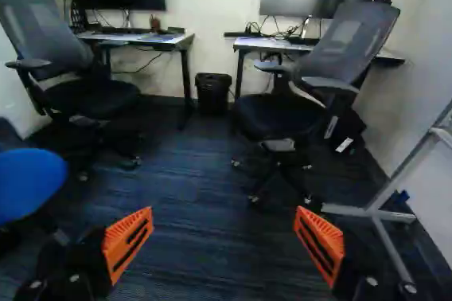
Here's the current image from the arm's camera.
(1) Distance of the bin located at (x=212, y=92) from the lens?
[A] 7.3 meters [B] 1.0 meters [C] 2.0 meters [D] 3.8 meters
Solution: C
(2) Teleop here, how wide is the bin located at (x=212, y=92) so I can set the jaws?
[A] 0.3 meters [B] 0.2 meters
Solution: A
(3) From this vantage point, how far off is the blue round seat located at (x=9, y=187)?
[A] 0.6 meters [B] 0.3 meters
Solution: A
